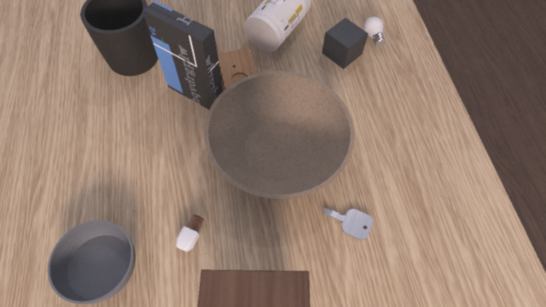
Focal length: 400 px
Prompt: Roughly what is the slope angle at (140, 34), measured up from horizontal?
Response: 88°

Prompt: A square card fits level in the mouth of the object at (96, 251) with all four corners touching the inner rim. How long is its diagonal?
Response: 7.0 centimeters

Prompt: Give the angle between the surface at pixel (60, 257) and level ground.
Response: 77°

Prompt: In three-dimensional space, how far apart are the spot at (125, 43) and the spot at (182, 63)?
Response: 7.7 centimeters

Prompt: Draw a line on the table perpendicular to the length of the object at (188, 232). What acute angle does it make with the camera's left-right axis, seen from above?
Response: 22°

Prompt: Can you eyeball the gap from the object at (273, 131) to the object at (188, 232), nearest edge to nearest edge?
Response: 4.7 centimeters

